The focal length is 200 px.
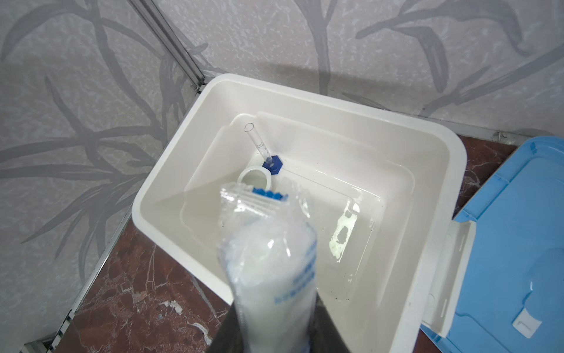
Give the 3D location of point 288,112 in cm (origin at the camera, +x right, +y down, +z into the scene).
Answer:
(2.1, -8.9, 28.9)

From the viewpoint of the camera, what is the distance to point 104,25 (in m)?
0.40

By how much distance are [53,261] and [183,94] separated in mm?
490

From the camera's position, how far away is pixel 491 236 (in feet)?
0.94

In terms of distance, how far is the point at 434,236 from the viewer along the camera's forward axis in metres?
0.17

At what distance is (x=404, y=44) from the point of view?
11.95 inches

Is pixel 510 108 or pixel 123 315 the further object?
pixel 123 315

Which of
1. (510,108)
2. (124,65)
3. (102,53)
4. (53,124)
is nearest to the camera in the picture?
(510,108)

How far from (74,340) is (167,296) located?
0.23 meters

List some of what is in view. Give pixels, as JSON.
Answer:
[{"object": "cylinder", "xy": [259, 146]}, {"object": "film-wrapped bottle", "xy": [268, 259]}]

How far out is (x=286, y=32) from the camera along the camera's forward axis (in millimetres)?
369

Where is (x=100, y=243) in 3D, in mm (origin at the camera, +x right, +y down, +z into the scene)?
(-455, 159, 519)

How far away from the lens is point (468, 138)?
13.42 inches

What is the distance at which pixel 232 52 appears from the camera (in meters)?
0.47

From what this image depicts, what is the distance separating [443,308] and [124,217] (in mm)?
660

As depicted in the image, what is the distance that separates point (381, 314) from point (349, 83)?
0.38 meters

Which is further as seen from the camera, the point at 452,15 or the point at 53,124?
the point at 53,124

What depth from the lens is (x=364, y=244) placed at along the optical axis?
32.4 centimetres
